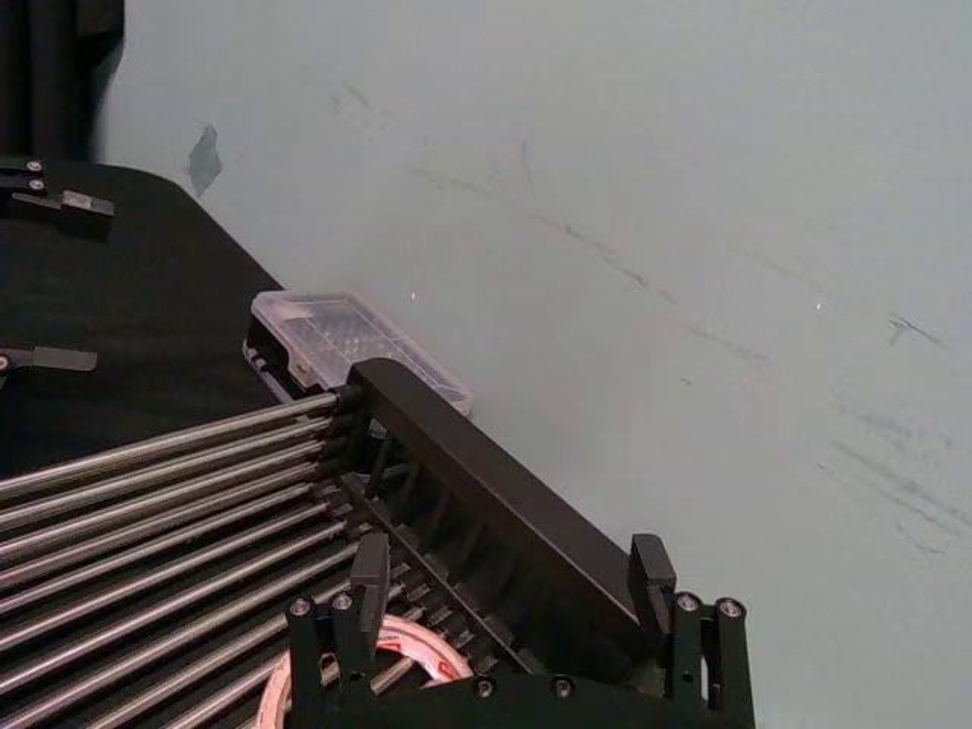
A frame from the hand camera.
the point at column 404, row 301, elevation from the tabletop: 6.8cm
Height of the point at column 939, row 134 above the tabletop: 28.9cm
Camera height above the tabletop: 25.6cm
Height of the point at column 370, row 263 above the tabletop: 7.6cm
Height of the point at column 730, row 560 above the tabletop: 7.2cm
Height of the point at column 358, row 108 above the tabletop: 18.1cm
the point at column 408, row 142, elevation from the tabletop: 17.7cm
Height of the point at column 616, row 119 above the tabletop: 24.7cm
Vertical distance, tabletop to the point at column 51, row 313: 0.0cm
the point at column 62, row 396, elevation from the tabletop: 0.0cm
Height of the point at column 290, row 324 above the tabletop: 5.0cm
